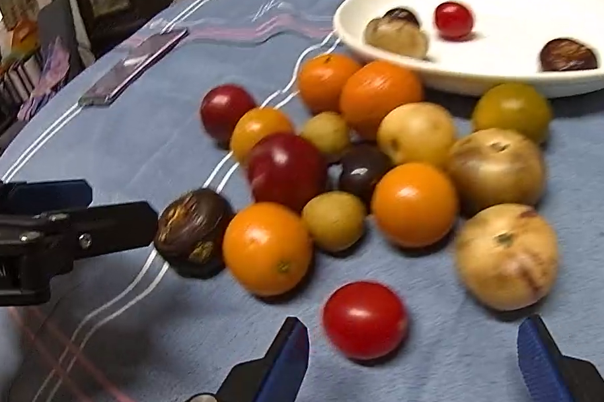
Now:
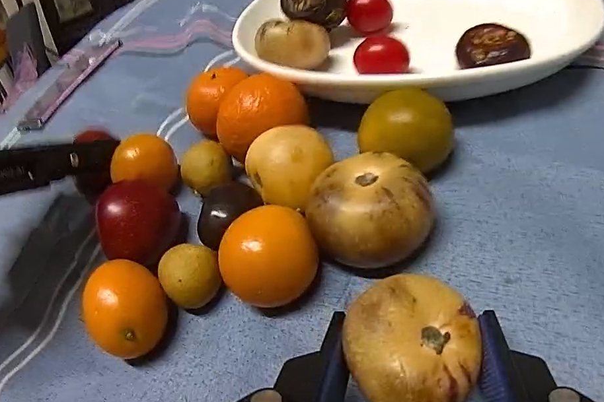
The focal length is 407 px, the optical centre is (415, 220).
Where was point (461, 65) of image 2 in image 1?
[545, 70]
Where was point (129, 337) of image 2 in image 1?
[283, 270]
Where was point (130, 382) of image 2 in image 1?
[267, 319]
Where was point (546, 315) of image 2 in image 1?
out of view
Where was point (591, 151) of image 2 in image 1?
out of view
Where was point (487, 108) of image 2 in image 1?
[565, 107]
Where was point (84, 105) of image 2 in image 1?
[158, 86]
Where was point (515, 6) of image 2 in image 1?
[580, 25]
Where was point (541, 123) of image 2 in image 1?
out of view
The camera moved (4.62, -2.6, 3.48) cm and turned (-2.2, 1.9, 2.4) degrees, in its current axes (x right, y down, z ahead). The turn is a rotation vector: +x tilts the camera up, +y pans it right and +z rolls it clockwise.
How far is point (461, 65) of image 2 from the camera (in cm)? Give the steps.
In image 1: (545, 70)
Lens distortion: too large to triangulate
Depth ~ 20.6 cm
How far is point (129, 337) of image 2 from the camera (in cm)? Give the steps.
In image 1: (283, 270)
Lens distortion: too large to triangulate
Depth ~ 11.4 cm
